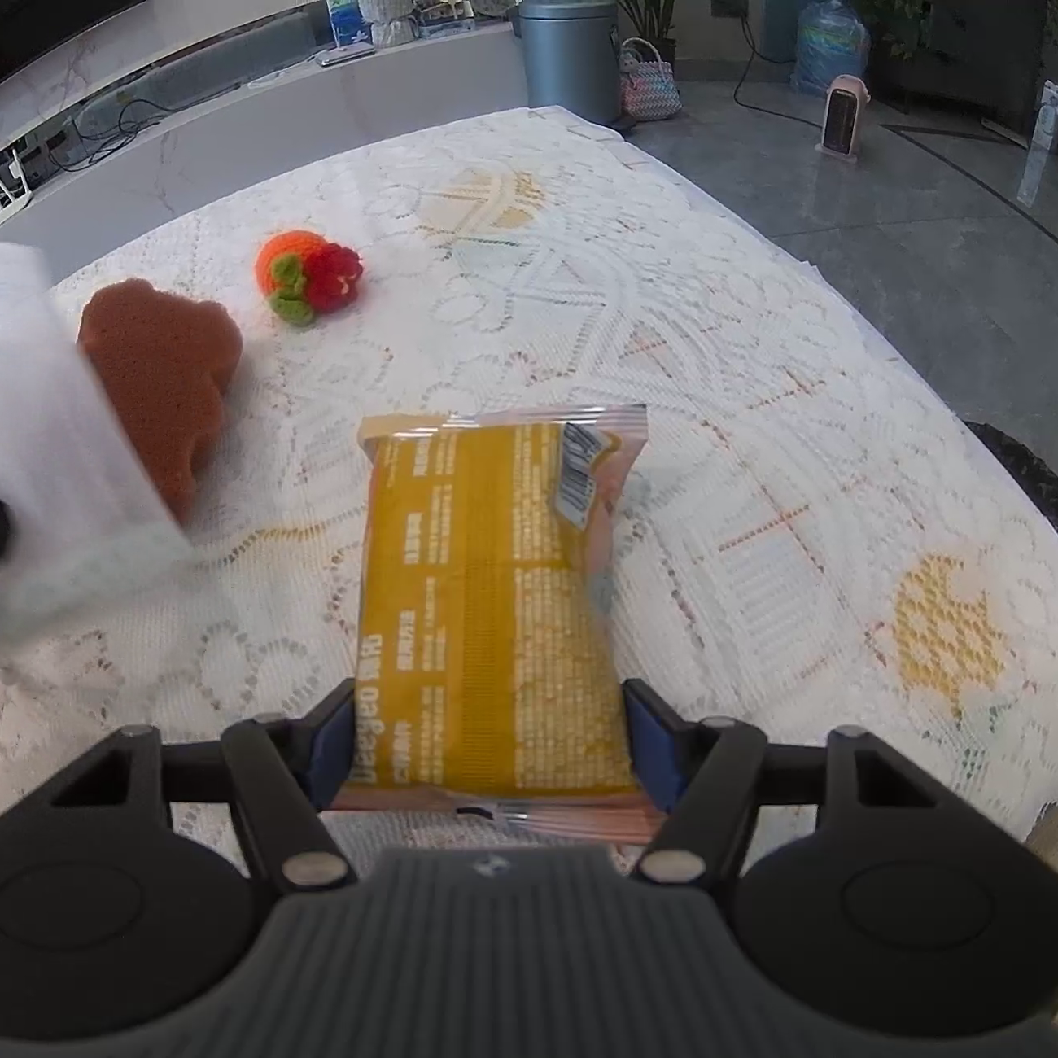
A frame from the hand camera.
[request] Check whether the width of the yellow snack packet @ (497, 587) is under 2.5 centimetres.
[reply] no
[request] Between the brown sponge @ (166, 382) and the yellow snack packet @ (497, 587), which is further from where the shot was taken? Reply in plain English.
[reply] Seen from the camera, of the yellow snack packet @ (497, 587) and the brown sponge @ (166, 382) the further one is the brown sponge.
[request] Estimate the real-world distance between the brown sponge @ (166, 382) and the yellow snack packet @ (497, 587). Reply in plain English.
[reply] Measured point to point, the brown sponge @ (166, 382) and the yellow snack packet @ (497, 587) are 17.0 centimetres apart.
